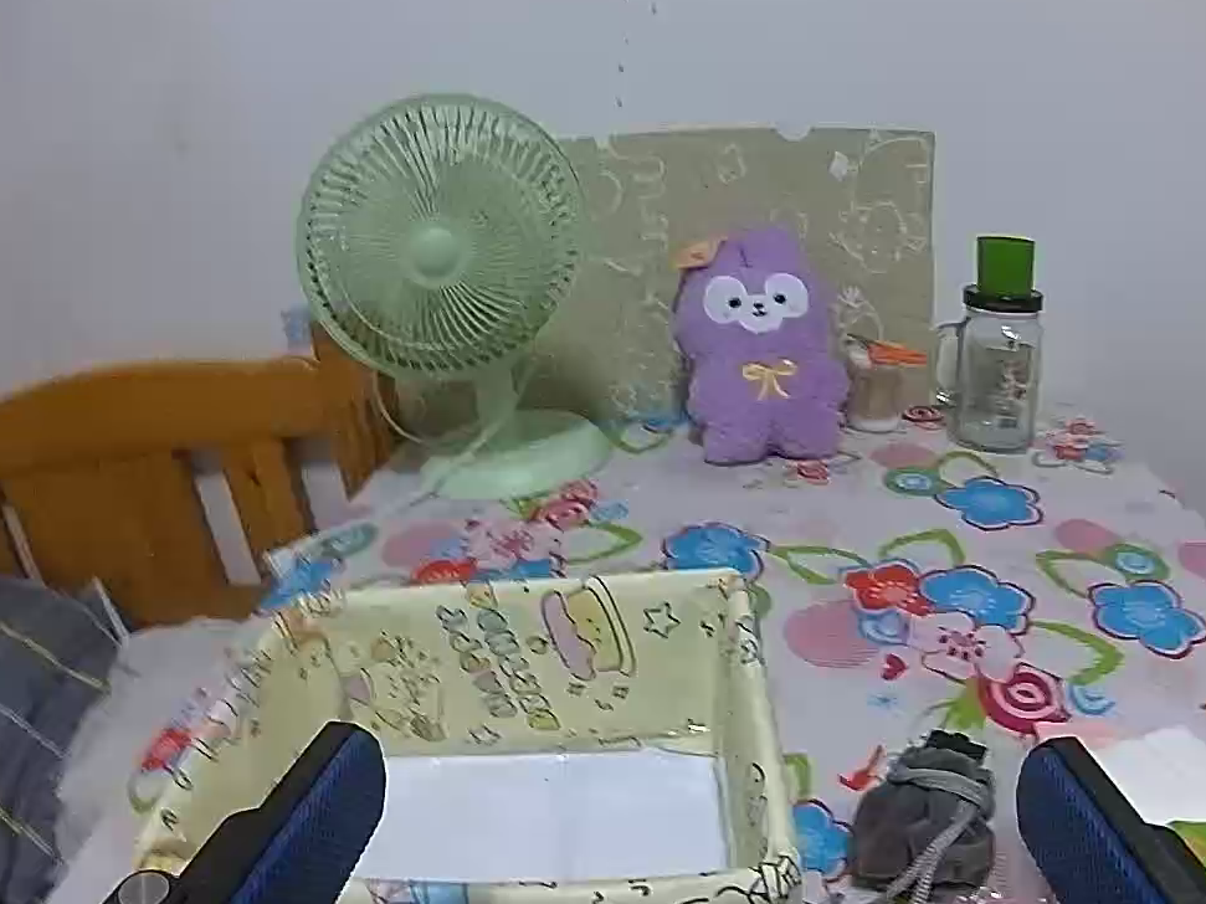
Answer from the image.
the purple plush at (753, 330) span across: 13 cm.
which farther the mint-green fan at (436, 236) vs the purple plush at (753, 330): The purple plush.
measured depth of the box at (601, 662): 32 cm.
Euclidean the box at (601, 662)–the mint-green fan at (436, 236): 33 cm.
